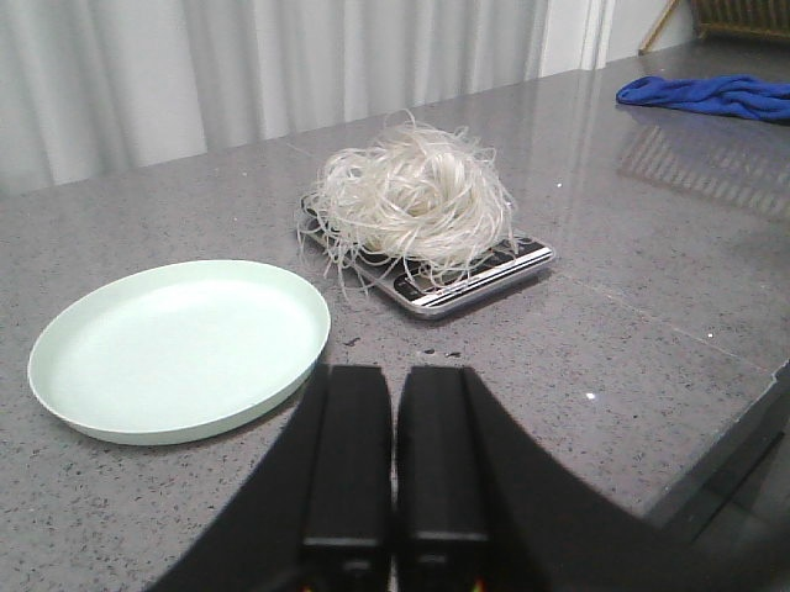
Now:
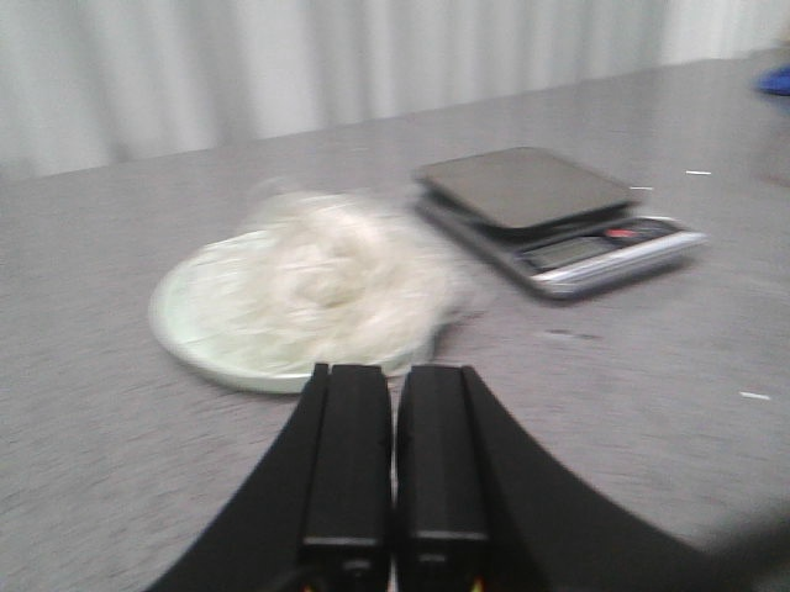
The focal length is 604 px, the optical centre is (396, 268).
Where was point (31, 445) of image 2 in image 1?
out of view
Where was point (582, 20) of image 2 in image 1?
[458, 37]
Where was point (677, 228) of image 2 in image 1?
[533, 245]
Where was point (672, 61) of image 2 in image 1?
[543, 73]
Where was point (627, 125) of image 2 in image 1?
[501, 139]
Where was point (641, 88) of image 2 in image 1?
[515, 100]
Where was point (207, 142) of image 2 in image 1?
[84, 172]
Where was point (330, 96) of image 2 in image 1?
[214, 119]
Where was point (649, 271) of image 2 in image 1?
[511, 287]
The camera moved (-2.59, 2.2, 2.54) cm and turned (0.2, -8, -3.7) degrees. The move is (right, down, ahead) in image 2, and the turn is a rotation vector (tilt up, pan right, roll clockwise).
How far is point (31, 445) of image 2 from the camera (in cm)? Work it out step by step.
In image 1: out of view, so can't triangulate
Estimated depth ≈ 29.6 cm
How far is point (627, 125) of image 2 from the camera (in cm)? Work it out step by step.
In image 1: (501, 139)
Lens distortion: small
Without the rotation = (501, 139) rotated by (-0.2, 8, 3.7) degrees = (599, 147)
Parallax in x = 599 − 627 = -28 px
Pixels from centre = 599 − 396 = 203 px
Depth = (focal length × move right − pixels from centre × move ahead) / parallax = (604 × (-2.59) − 203 × 2.54) / (-28) = (-1564.36 − 515.62) / (-28) = -2079.98 / (-28) = 74.3 cm
